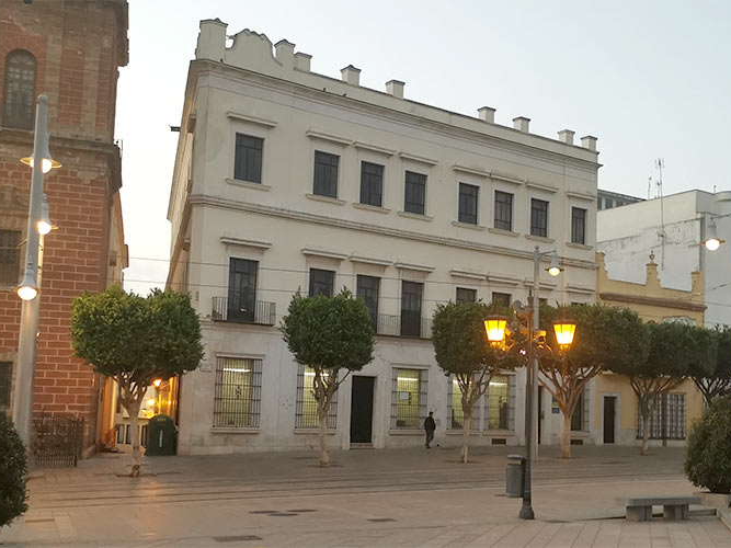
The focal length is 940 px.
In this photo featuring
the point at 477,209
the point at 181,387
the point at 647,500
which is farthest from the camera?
the point at 477,209

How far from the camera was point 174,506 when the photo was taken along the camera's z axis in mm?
17775

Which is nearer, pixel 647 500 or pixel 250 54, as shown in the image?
pixel 647 500

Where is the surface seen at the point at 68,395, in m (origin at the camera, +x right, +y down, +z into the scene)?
(-8.51, 3.47, 27.08)

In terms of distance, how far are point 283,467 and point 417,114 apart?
1674 cm

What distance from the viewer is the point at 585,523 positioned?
51.5ft

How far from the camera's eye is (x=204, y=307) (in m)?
31.9

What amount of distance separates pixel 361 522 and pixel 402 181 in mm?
23039

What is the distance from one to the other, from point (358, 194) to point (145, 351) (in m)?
14.4

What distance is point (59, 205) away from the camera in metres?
27.6

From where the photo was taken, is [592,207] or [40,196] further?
[592,207]

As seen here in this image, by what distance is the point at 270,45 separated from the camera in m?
34.2

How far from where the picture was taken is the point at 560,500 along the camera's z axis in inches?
784

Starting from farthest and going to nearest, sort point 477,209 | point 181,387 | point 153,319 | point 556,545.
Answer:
1. point 477,209
2. point 181,387
3. point 153,319
4. point 556,545

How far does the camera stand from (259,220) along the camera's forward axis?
109ft

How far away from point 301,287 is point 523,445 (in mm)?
12672

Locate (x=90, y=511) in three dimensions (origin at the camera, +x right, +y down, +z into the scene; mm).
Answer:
(-4940, 4261, 16962)

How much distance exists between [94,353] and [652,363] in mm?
23561

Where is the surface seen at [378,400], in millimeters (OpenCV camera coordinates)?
(502, 4823, 35872)

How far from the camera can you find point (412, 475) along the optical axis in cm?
2591

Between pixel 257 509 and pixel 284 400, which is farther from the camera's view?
pixel 284 400

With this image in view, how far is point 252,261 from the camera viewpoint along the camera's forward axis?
33.2 metres

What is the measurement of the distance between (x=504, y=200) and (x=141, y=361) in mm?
21381
